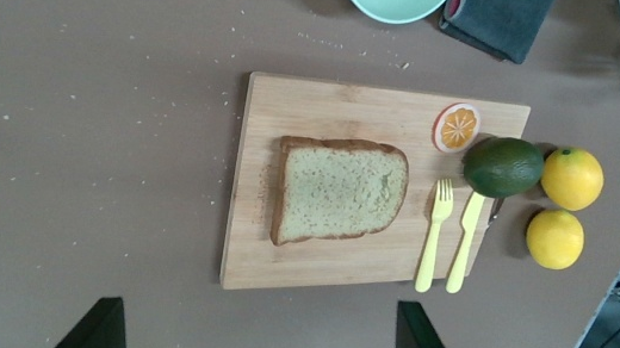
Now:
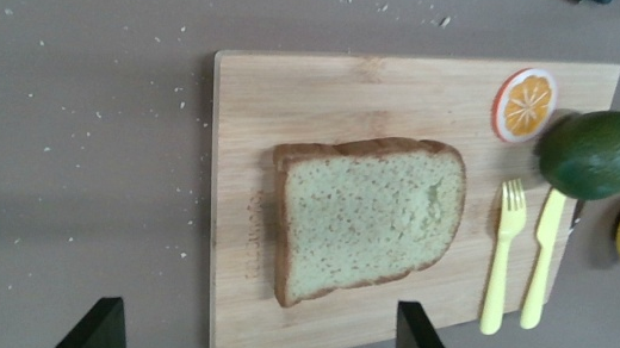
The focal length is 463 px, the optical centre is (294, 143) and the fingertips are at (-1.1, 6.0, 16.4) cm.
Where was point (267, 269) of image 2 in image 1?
[267, 219]
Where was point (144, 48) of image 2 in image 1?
[207, 65]
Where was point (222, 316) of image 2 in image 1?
[232, 247]
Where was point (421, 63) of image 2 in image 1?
[385, 92]
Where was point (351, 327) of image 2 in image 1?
[320, 270]
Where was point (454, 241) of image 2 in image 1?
[398, 217]
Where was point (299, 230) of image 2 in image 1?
[292, 193]
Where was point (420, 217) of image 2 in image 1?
[374, 196]
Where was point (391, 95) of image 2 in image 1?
[362, 111]
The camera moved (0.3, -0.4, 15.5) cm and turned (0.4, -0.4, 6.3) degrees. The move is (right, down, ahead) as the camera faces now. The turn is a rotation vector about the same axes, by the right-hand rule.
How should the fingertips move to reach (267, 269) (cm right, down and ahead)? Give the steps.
Same point in image 1: (267, 219)
Lens distortion: small
Without the rotation = (267, 219) rotated by (-0.4, 0.4, -6.3) degrees = (279, 225)
Parallax in y = 225 - 269 = -44 px
Pixels from centre = 225 - 143 = 82 px
Depth = (focal length × move down - pixels from centre × move ahead) / parallax = (463 × (-0.4) - 82 × 15.5) / (-44) = (-185.2 - 1271) / (-44) = -1456.2 / (-44) = 33.1 cm
Right of the camera = (x - centre x) × depth / focal length = (267 - 294) × 33.1 / 463 = -1.9 cm
Down from the camera = (y - centre y) × depth / focal length = (269 - 143) × 33.1 / 463 = 9.0 cm
Offset = (right, down, depth) - fingertips = (-1.9, 9.0, 33.1) - (-1.1, 6.0, 16.4) = (-0.8, 3.0, 16.7) cm
If I closed now, would that point be between the fingertips? no
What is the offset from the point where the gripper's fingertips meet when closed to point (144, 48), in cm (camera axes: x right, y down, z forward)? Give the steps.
Same point in image 1: (207, 65)
Lens distortion: small
Without the rotation = (207, 65) rotated by (-0.4, 0.4, -6.3) degrees = (203, 78)
Parallax in x = 203 - 144 = 59 px
Pixels from centre = 203 - 294 = -91 px
Depth = (focal length × move right - pixels from centre × move ahead) / parallax = (463 × 0.3 - (-91) × 15.5) / 59 = (138.9 - (-1410.5)) / 59 = 1549.4 / 59 = 26.3 cm
Right of the camera = (x - centre x) × depth / focal length = (144 - 294) × 26.3 / 463 = -8.5 cm
Down from the camera = (y - centre y) × depth / focal length = (48 - 143) × 26.3 / 463 = -5.4 cm
Offset = (right, down, depth) - fingertips = (-8.5, -5.4, 26.3) - (-1.1, 6.0, 16.4) = (-7.4, -11.4, 9.9) cm
If I closed now, would that point be between the fingertips? no
